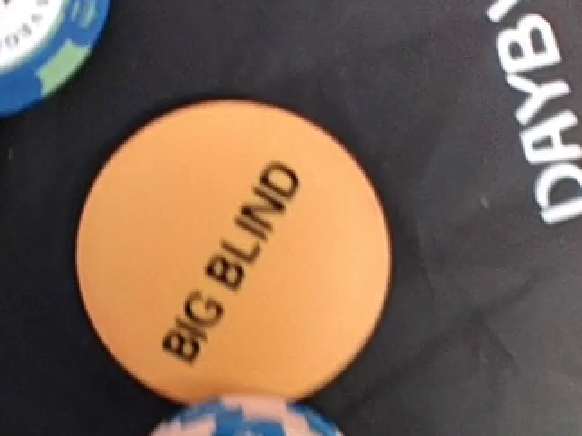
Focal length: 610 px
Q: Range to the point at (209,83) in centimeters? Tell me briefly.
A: About 9.2 centimeters.
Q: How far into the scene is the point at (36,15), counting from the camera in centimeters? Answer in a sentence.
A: It's roughly 8.5 centimeters from the lens.
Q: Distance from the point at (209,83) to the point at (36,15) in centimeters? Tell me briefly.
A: Roughly 2.9 centimeters.
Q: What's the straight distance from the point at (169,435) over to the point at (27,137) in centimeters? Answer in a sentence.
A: That's roughly 5.1 centimeters.
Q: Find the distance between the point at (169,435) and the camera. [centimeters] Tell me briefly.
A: Roughly 8.4 centimeters.
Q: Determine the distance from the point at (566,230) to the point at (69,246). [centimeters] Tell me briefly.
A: 8.4 centimeters
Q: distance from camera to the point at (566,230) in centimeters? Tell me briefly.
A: Estimated at 10.0 centimeters.
